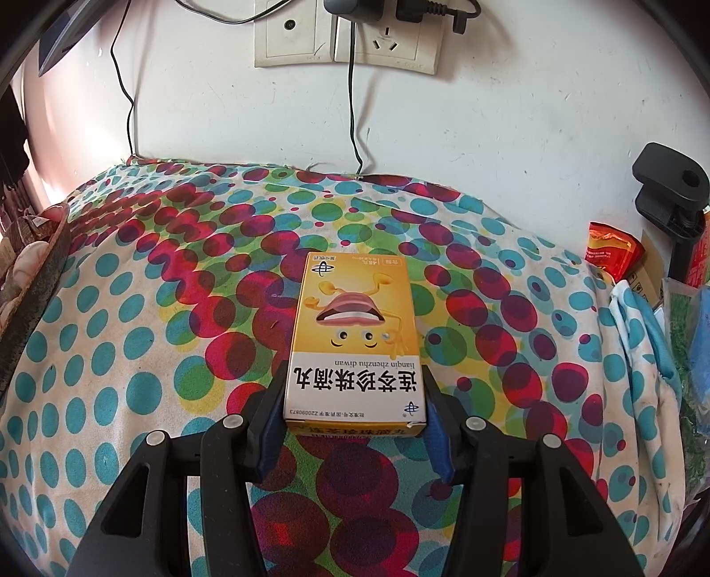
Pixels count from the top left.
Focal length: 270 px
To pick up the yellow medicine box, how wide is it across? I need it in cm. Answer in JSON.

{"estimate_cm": 5.1}

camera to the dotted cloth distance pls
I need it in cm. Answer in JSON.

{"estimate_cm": 14.7}

